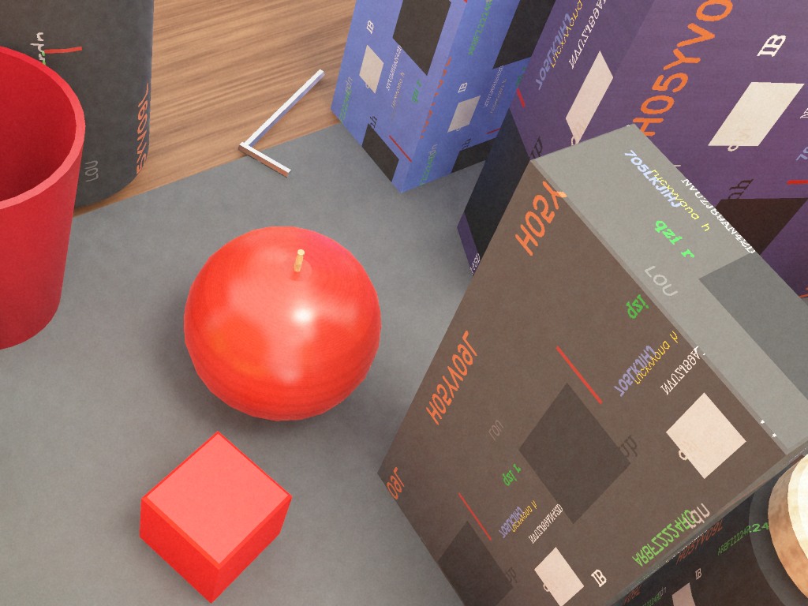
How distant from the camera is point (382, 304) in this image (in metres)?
0.444

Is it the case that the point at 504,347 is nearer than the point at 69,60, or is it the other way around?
the point at 504,347

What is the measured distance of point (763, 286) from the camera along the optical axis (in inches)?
9.38

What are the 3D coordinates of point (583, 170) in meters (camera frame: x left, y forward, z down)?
(-0.047, 0.248, -0.035)

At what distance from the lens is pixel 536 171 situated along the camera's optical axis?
24.5 cm

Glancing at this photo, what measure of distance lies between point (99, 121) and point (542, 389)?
22.7cm

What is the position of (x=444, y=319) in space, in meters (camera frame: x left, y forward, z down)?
(-0.019, 0.447, 0.008)

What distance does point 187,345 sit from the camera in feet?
1.207

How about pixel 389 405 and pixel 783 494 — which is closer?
pixel 783 494

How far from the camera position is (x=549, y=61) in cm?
38.1

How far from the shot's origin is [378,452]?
39.8 cm

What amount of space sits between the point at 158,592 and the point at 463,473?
0.119 meters

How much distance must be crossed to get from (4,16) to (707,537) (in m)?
0.306

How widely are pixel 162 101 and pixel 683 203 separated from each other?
31.8 centimetres

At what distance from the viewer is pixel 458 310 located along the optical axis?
0.979 feet

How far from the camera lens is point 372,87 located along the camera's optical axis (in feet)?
1.547

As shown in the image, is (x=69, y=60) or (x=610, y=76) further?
(x=69, y=60)
